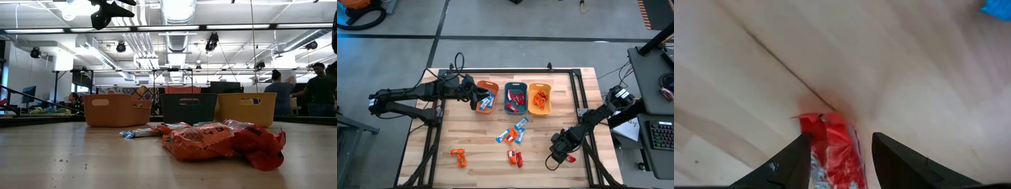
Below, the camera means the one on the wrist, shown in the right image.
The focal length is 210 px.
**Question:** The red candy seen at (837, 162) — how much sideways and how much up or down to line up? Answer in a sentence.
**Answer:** Move the gripper 0.005 meters to the left and 0.008 meters down.

